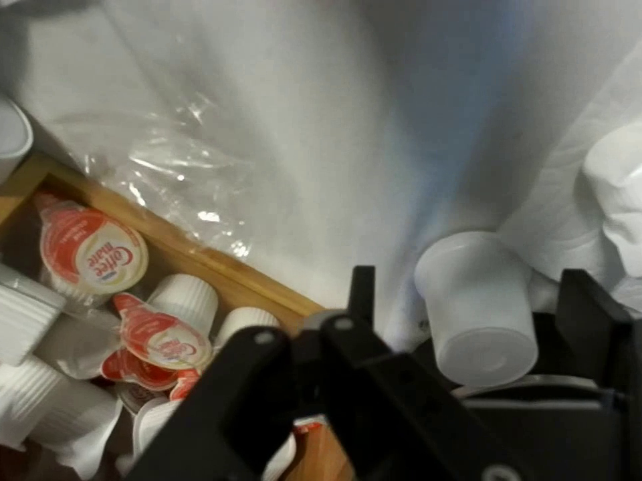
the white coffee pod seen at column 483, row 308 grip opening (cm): 3.9
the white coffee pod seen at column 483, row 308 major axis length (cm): 6.0
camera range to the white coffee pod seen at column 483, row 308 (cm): 17.3
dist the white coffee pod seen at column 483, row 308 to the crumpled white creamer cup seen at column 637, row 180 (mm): 64
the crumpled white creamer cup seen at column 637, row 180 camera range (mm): 150
